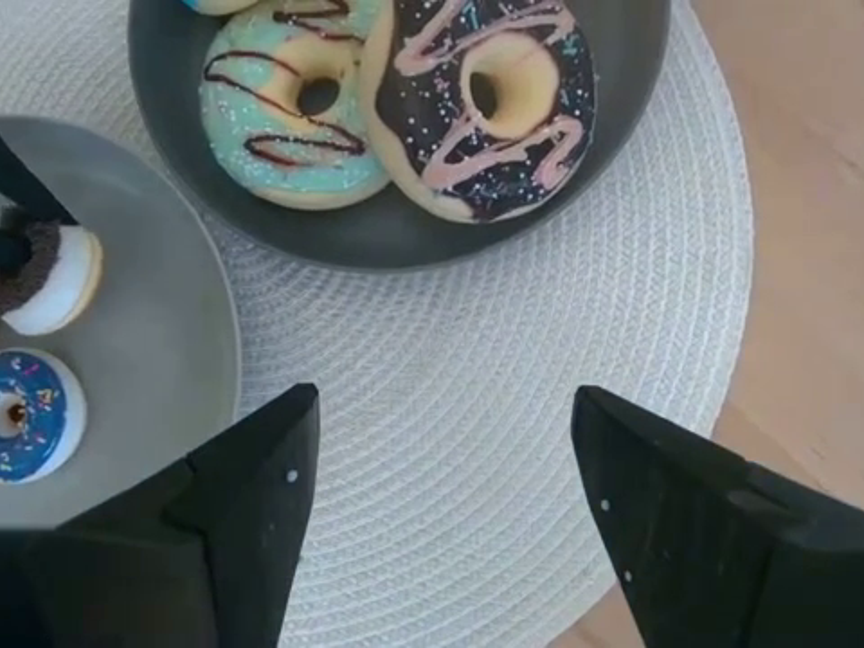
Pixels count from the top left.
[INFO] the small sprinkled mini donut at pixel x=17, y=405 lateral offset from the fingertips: 15.1 centimeters left.
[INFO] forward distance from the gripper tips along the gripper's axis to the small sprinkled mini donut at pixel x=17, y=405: 9.3 centimeters.
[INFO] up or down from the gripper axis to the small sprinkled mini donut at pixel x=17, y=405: Down.
